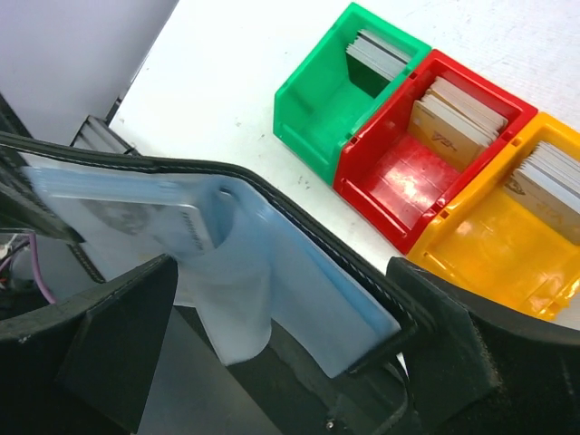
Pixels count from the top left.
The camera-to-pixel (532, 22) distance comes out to 39.9cm.
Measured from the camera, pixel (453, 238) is 39.3cm away.
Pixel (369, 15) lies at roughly 40.3cm from the camera.
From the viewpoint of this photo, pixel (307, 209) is 48.3cm away.
